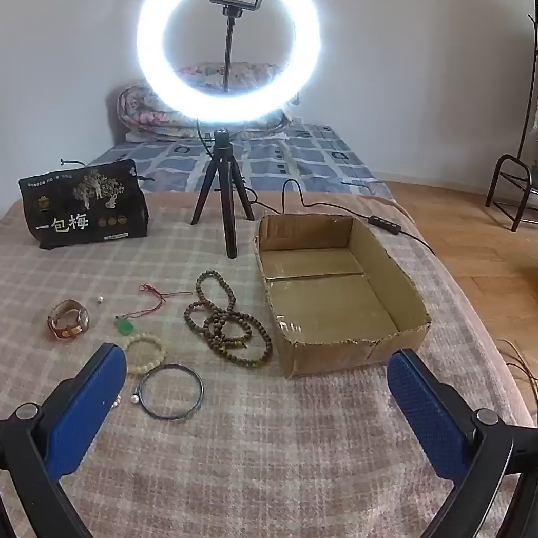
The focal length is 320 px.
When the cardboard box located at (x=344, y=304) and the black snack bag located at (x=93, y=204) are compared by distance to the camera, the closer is the cardboard box.
